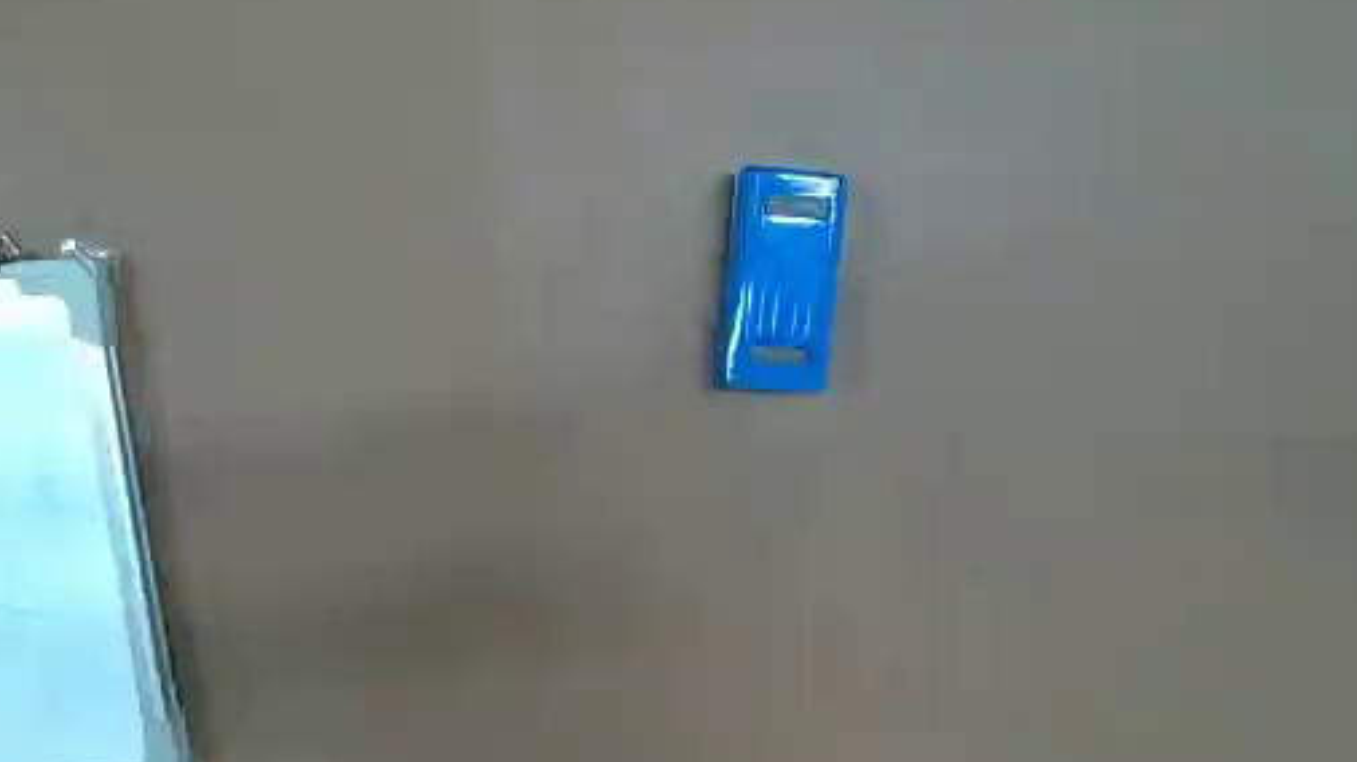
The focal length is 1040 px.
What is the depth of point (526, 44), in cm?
52.1
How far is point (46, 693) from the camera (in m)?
0.558
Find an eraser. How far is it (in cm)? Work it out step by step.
Position in the image: (784, 275)
Opposite edges: (768, 392), (793, 168)
Size in the image = sqrt((793 - 768)**2 + (392 - 168)**2) = 225 px
Real size ~ 11.0 cm
Distance from the camera = focal length * real size / size in the image = 1040 * 11.0 / 225 = 50.8 cm
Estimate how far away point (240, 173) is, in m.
0.529
